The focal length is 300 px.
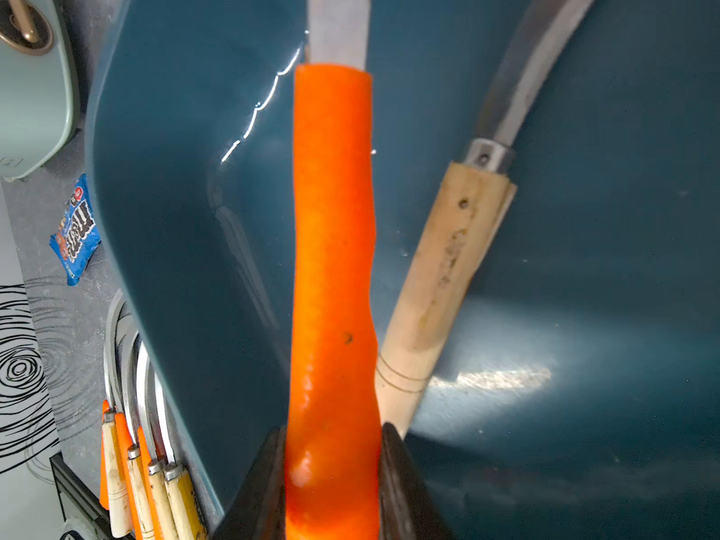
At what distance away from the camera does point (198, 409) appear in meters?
0.135

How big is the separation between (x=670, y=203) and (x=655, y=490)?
0.087 meters

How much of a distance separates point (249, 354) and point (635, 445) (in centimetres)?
16.4

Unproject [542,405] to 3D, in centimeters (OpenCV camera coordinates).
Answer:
(7.1, 5.0, 12.7)

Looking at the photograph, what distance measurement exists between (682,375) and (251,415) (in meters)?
0.168

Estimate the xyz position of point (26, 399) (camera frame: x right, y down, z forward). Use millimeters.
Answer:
(-628, 229, 508)

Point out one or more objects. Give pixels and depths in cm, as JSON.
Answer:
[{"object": "teal tray", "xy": [188, 233], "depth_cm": 16.2}, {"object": "wooden-handled sickle", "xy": [445, 262], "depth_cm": 11.1}]

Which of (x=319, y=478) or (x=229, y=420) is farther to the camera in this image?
(x=229, y=420)

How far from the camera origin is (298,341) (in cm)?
7.2

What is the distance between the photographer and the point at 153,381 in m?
0.288

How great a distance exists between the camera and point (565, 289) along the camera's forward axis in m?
0.116

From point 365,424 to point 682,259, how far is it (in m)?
0.106

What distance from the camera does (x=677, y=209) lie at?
100 millimetres

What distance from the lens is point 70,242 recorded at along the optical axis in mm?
296

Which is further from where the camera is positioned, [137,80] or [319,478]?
[137,80]

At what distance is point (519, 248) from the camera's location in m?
0.120

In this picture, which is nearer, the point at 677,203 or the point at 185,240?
the point at 677,203

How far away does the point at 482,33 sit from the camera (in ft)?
0.365
